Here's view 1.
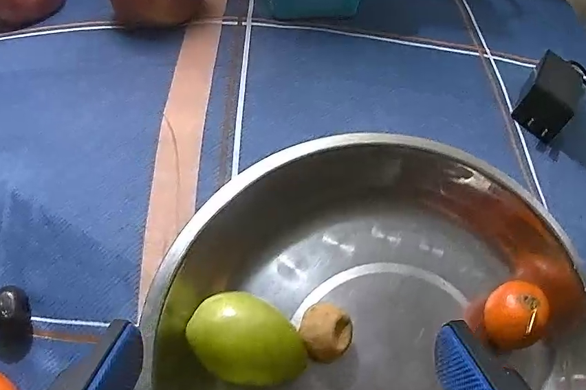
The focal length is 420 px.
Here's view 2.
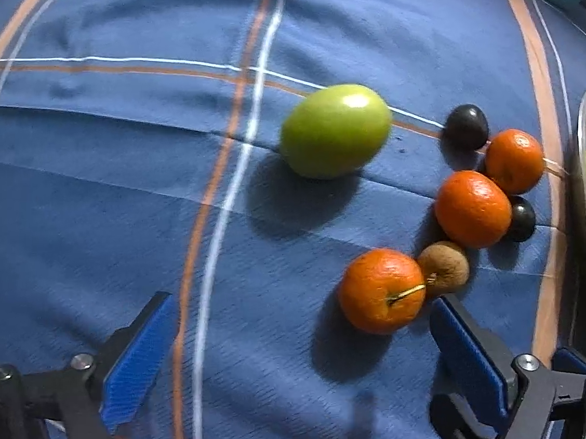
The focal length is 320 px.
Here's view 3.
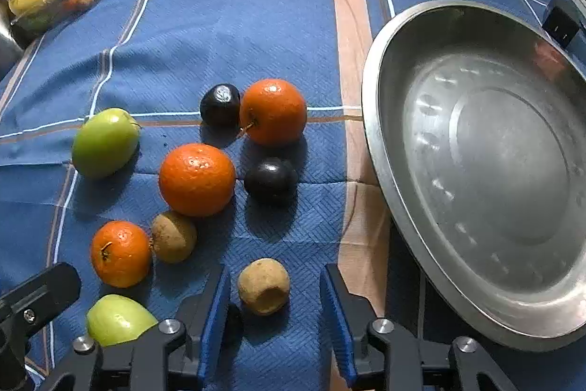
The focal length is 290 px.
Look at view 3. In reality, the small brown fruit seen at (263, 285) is 2.5 centimetres wide.
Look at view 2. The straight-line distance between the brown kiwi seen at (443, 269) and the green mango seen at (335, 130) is 7.7 centimetres.
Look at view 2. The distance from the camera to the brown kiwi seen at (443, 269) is 13.1 centimetres.
